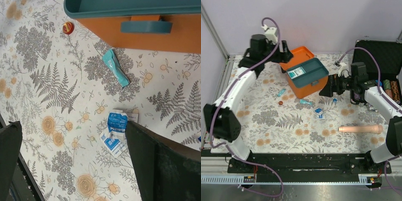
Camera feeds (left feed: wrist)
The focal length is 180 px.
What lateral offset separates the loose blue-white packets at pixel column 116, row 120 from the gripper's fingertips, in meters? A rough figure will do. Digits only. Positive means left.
-0.07
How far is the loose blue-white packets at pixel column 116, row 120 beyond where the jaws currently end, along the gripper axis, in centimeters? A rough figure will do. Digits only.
9
